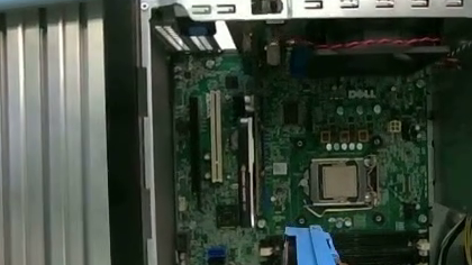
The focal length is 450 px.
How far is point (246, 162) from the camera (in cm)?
35.8
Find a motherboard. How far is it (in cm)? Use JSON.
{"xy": [281, 148], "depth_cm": 42.8}
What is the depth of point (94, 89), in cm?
44.2
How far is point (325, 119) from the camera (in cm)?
42.9
